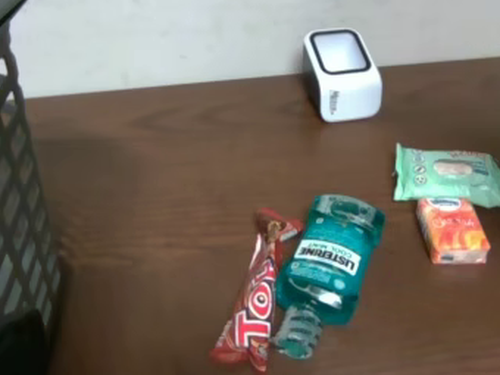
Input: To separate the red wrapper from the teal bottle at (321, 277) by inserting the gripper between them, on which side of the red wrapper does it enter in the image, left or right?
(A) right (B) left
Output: A
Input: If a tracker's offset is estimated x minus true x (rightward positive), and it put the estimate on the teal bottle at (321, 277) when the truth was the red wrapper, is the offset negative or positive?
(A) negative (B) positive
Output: B
